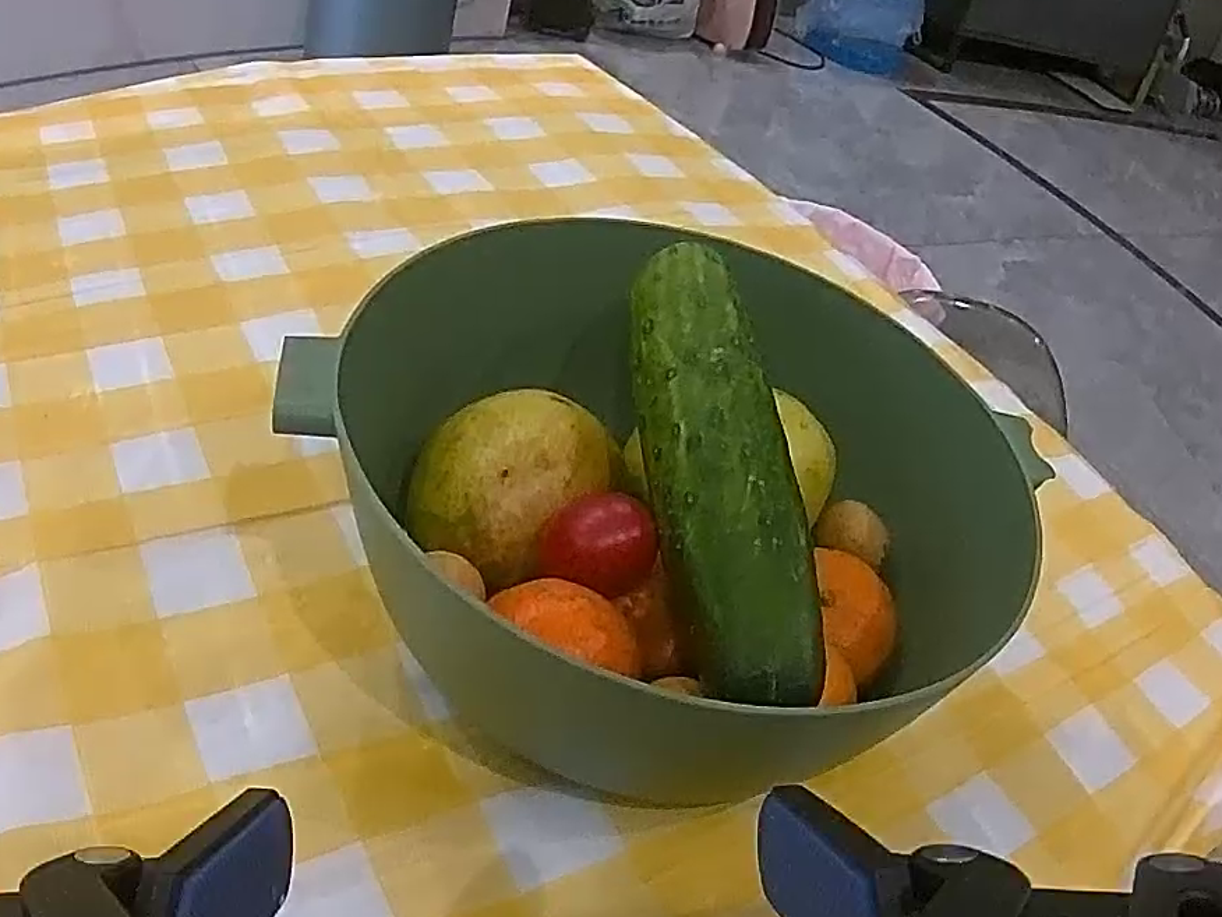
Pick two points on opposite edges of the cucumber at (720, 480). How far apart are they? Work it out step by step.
Real span: about 3.5 cm
Edge pixels: (650, 497), (791, 463)
Apparent span = sqrt((791 - 650)^2 + (497 - 463)^2) = 145 px
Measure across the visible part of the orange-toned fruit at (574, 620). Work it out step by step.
Real span: about 3.4 cm
Edge pixels: (510, 588), (638, 652)
Apparent span = sqrt((638 - 510)^2 + (652 - 588)^2) = 143 px
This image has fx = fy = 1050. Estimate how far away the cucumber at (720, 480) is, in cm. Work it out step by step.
Distance = focal length * real span / apparent span = 1050 * 3.5 / 145 = 25.3 cm
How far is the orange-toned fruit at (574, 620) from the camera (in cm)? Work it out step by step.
Distance = focal length * real span / apparent span = 1050 * 3.4 / 143 = 25.0 cm
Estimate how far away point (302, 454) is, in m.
0.340
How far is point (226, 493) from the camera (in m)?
0.323
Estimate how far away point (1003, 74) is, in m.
2.576
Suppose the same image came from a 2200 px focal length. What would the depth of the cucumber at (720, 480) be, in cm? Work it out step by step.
Distance = focal length * real span / apparent span = 2200 * 3.5 / 145 = 53.1 cm
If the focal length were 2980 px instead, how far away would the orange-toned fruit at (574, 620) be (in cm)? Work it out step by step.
Distance = focal length * real span / apparent span = 2980 * 3.4 / 143 = 70.9 cm
